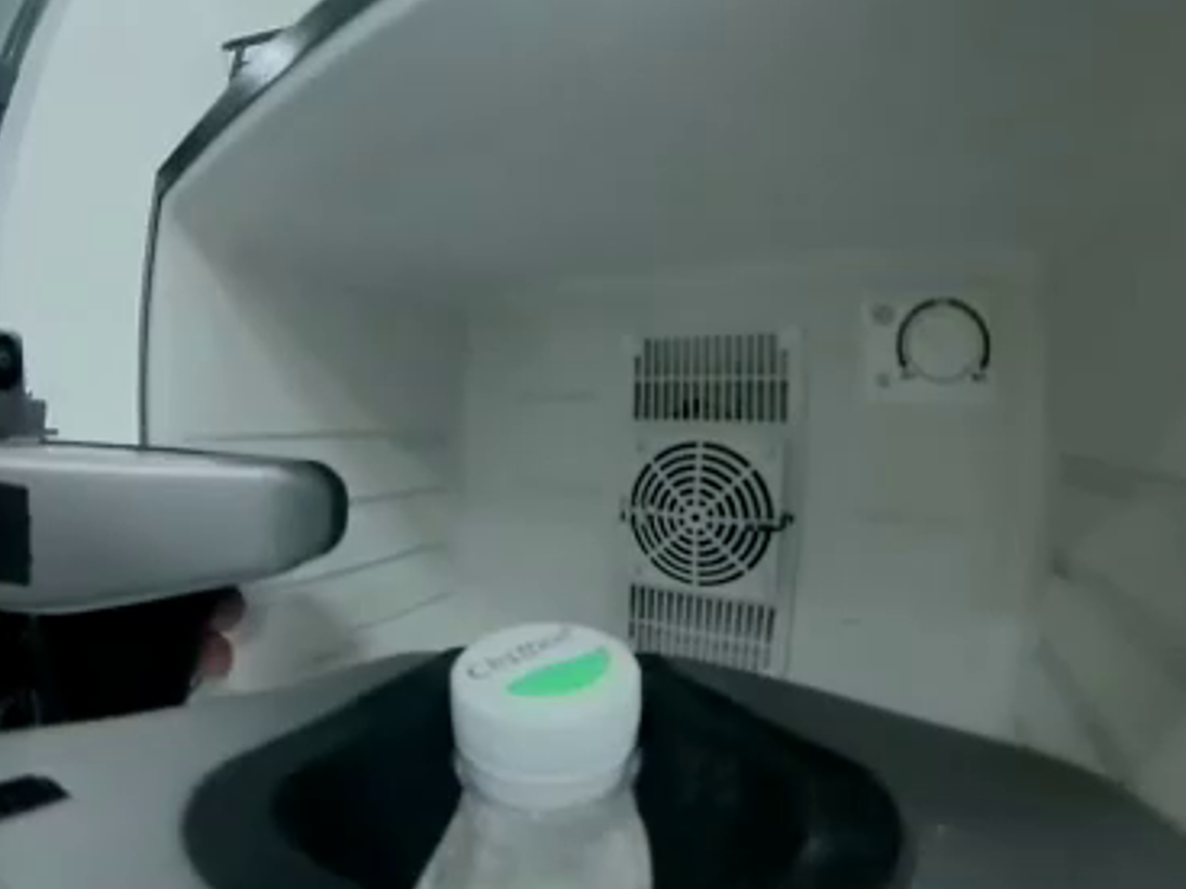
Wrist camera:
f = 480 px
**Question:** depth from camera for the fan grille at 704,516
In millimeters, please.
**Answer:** 253 mm.

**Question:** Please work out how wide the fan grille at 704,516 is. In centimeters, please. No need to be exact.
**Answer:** 8 cm.

